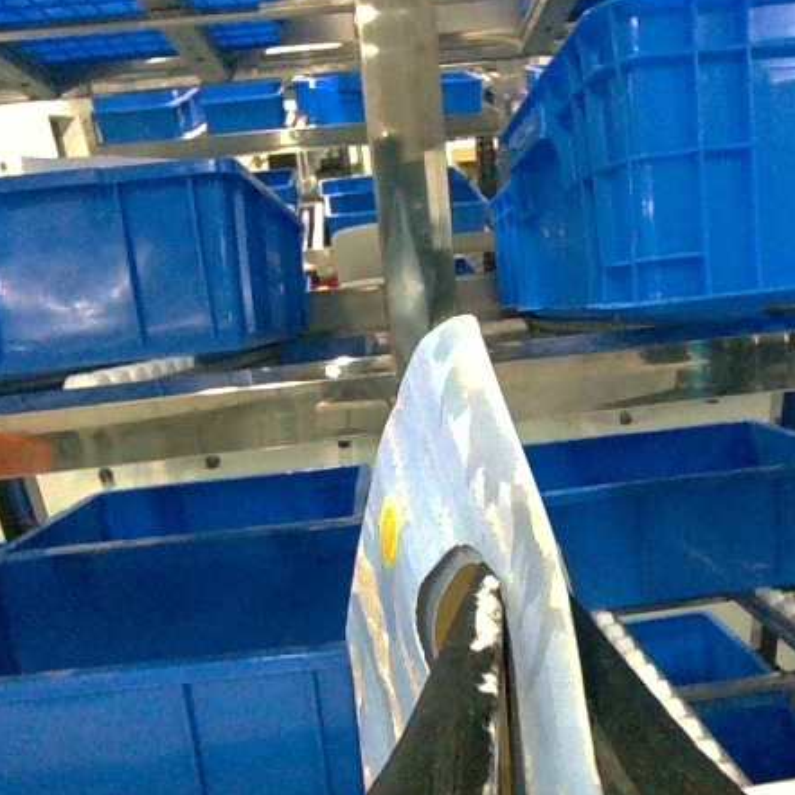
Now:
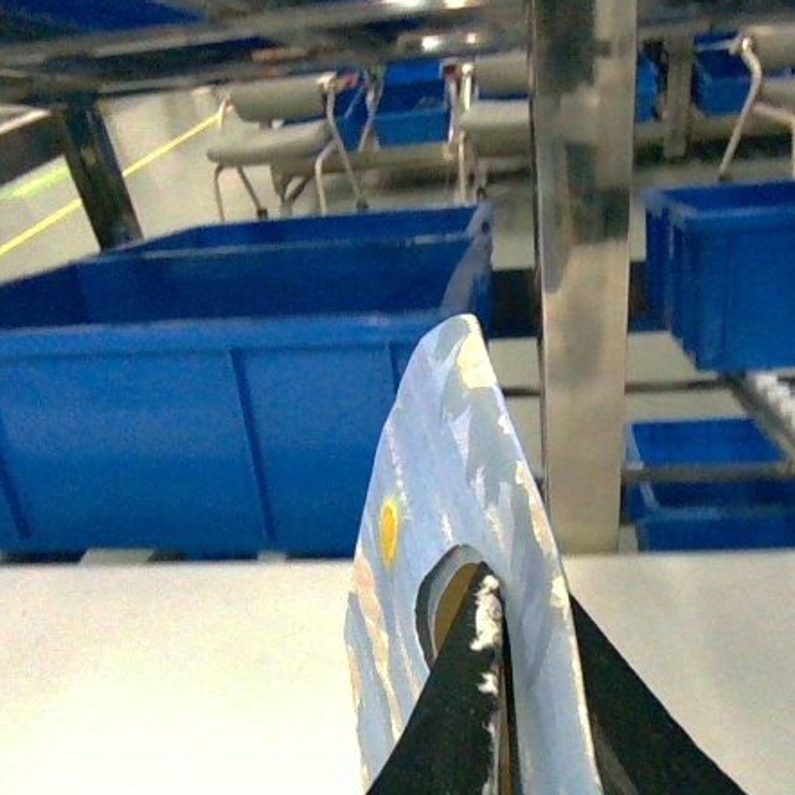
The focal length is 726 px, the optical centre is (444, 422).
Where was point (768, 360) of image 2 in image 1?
[605, 599]
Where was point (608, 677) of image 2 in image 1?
on the gripper
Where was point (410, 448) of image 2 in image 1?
moved
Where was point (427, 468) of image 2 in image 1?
moved
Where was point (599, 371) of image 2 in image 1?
hidden
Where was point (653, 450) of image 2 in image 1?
hidden
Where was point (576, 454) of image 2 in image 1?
hidden
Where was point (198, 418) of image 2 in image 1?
[147, 739]
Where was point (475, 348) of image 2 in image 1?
moved
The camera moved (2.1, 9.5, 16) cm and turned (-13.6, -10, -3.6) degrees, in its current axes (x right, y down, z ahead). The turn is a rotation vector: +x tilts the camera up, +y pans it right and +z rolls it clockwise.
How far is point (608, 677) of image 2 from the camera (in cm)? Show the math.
Same point in image 1: it moves with the camera, so can't triangulate
Depth ≈ 7.4 cm
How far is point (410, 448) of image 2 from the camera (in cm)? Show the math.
Same point in image 1: it moved, so can't triangulate
Depth ≈ 12.9 cm
